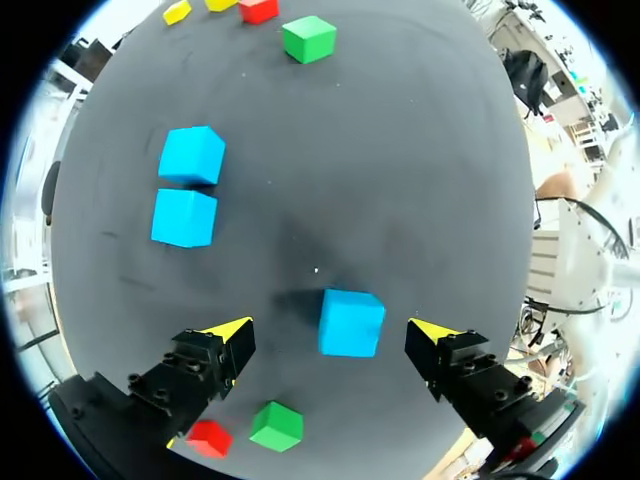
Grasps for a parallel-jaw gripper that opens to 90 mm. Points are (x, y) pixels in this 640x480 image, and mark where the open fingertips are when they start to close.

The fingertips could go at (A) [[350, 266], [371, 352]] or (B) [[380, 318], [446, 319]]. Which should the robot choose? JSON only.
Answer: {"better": "A", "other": "misses"}

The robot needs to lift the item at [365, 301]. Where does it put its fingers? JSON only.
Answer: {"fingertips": [[302, 309], [386, 320]]}

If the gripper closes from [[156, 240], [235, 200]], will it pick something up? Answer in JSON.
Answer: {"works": true}

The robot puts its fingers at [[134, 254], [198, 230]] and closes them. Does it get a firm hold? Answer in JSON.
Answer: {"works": false, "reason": "finger_hits_object"}

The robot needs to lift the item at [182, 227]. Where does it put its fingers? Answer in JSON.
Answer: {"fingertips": [[152, 219], [241, 222]]}

